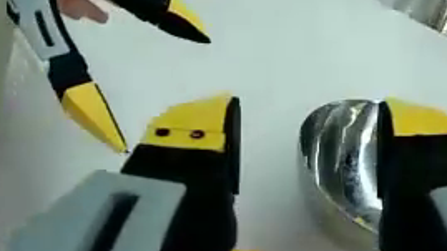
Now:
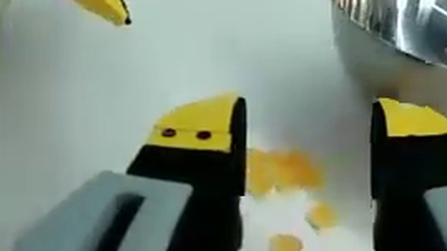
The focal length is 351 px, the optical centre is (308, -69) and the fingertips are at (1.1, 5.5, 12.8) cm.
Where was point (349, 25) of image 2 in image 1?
[311, 163]
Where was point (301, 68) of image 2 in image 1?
[274, 177]
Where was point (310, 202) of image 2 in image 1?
out of view
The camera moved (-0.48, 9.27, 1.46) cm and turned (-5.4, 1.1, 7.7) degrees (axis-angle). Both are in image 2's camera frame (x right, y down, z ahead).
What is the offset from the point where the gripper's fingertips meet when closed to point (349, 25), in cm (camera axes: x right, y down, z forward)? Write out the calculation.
In image 1: (311, 163)
Lens distortion: too large to triangulate
Estimated depth ≈ 18.9 cm
Right of the camera ≈ 2.3 cm
Down from the camera ≈ 5.2 cm
Offset = (right, down, depth) − fingertips = (2.3, 5.2, 18.9) − (1.1, 5.5, 12.8) = (1.2, -0.3, 6.1) cm
Between the fingers? no
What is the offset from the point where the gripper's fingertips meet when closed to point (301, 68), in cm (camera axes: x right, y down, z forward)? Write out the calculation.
In image 1: (274, 177)
Lens distortion: too large to triangulate
Estimated depth ≈ 29.4 cm
Right of the camera ≈ -0.6 cm
Down from the camera ≈ 12.2 cm
Offset = (right, down, depth) − fingertips = (-0.6, 12.2, 29.4) − (1.1, 5.5, 12.8) = (-1.7, 6.7, 16.6) cm
Between the fingers? no
